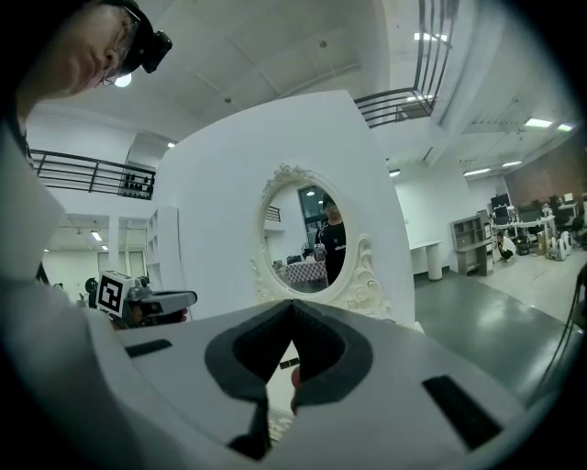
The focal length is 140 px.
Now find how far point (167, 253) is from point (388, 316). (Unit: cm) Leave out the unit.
190.6
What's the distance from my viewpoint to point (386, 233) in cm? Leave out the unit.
50.7
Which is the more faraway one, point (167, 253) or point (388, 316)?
point (167, 253)
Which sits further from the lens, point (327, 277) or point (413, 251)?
point (413, 251)
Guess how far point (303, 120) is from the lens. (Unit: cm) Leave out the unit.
67.4
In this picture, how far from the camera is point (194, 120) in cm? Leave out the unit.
336.9
